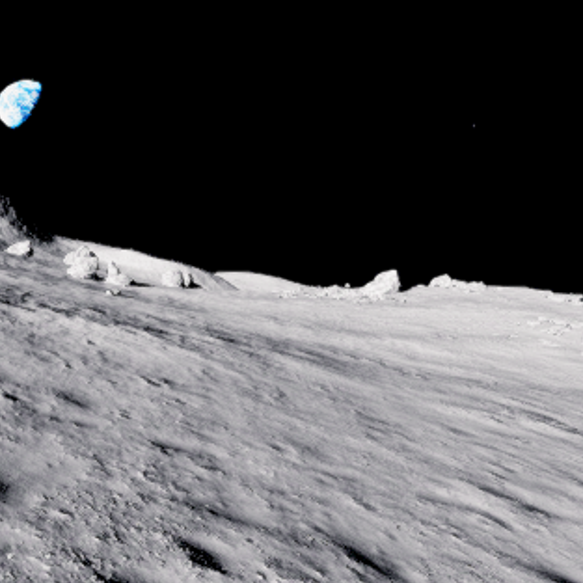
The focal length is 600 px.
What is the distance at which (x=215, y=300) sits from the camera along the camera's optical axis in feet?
176

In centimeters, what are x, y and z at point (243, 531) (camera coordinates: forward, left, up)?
(695, 56, -256)

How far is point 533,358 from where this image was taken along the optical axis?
37.2 m

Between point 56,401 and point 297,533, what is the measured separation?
5065mm

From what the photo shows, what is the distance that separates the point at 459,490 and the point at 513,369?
77.1 feet

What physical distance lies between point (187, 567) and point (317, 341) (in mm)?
27339

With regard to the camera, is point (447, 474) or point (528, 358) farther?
point (528, 358)

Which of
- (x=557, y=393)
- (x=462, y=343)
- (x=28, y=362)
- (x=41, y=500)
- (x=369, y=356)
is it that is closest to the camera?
(x=41, y=500)

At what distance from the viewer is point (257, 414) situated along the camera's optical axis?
1284cm

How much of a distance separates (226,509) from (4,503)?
251cm

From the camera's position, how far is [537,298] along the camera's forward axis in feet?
189

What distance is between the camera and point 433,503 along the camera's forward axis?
969 centimetres

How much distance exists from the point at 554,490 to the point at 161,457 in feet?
24.6

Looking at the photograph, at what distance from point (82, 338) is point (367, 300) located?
42.0m

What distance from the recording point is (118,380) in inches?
508

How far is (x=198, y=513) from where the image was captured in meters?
7.13

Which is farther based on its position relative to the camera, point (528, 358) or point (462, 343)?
point (462, 343)

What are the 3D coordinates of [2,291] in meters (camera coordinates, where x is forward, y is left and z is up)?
(26.49, 13.21, 0.03)

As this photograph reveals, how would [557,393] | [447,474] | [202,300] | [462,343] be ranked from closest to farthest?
1. [447,474]
2. [557,393]
3. [462,343]
4. [202,300]

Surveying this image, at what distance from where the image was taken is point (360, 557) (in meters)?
7.07

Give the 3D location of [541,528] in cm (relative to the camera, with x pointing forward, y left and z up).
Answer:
(976, -362, -339)

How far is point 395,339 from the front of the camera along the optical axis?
3954cm

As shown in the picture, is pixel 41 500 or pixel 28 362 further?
pixel 28 362
